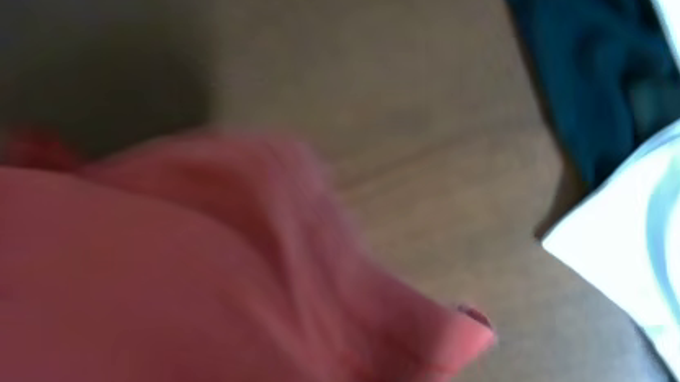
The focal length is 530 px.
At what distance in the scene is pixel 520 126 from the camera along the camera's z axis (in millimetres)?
311

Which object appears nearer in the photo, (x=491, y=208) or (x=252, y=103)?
(x=491, y=208)

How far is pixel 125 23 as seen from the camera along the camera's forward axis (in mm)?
365

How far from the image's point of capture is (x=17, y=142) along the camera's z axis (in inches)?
15.73

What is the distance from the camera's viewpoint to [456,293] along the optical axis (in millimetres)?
333

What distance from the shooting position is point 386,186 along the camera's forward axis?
336mm

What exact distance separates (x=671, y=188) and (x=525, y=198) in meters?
0.08

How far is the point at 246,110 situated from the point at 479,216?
0.540 ft

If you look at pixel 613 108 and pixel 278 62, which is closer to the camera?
pixel 613 108

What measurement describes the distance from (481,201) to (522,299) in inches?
2.66

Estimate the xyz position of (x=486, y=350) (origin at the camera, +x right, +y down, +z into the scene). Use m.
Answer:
(0.095, 0.103, 0.334)

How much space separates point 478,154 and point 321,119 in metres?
0.10

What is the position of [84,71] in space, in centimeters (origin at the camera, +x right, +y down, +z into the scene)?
(-17.5, -8.2, 37.8)

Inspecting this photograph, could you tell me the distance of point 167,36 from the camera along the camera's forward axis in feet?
1.18

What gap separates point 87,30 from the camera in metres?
0.37

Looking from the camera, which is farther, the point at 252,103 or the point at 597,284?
the point at 252,103

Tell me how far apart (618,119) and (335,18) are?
17.3 cm

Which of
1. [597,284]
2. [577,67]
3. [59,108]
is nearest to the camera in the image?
[577,67]

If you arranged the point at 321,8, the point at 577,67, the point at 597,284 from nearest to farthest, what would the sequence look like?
1. the point at 577,67
2. the point at 597,284
3. the point at 321,8

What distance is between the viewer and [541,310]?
1.056 feet

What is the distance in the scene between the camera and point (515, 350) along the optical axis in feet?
1.08

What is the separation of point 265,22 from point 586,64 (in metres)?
0.19

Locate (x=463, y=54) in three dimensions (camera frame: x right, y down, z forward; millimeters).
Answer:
(73, -80, 314)
